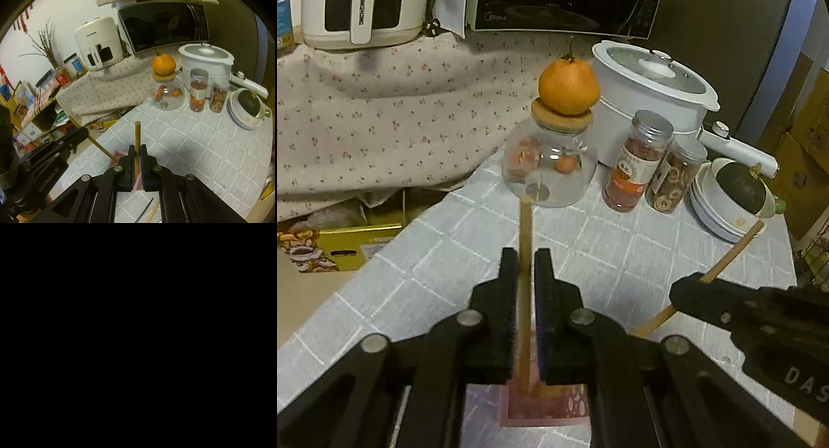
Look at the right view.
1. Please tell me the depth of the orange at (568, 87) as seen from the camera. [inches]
13.2 inches
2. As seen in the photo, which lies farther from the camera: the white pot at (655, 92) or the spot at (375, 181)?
the spot at (375, 181)
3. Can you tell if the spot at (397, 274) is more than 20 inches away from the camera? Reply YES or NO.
NO
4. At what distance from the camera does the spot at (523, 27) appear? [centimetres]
44.1 centimetres
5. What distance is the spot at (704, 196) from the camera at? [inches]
18.4 inches
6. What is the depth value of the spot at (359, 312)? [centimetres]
26.8 centimetres
